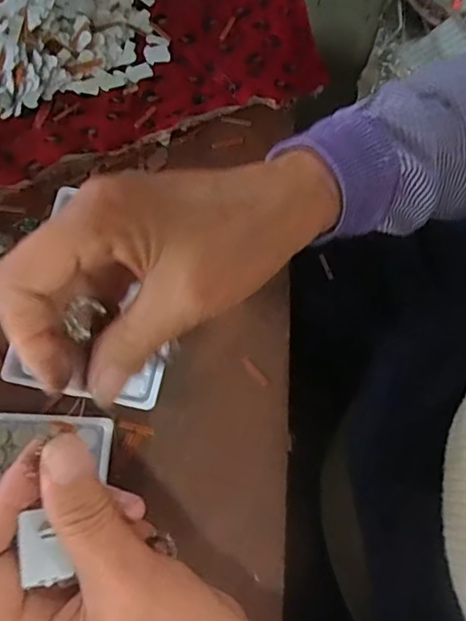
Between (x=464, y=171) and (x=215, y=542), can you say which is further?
(x=215, y=542)

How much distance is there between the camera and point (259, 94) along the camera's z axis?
1.294 feet

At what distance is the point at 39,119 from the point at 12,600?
1.000ft

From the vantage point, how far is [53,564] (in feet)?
0.715

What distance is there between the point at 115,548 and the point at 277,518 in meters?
0.149

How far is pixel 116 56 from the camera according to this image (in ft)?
1.325

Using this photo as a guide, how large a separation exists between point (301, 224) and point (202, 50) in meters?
0.232

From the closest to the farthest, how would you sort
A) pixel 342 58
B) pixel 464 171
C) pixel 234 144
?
pixel 464 171
pixel 234 144
pixel 342 58

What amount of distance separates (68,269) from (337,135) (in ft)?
0.427

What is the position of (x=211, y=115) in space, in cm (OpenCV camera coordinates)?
(-1.5, -13.9, 39.6)

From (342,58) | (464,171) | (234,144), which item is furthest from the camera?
(342,58)

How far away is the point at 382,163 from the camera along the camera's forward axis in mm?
248

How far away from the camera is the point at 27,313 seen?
21.5 centimetres

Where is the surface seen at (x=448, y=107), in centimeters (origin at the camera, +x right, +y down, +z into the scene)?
(10.8, -10.2, 27.2)

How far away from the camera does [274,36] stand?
40.2 centimetres

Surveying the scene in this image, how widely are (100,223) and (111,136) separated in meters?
0.206

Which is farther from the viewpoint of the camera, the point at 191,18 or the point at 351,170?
the point at 191,18

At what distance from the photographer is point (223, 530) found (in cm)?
33.3

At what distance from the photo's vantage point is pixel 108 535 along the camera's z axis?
0.697 ft

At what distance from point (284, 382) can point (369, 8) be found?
0.436 meters

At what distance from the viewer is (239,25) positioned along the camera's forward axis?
0.403 m

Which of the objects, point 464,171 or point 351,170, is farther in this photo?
point 464,171

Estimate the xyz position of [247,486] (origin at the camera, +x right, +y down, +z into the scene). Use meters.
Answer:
(0.009, 0.106, 0.341)
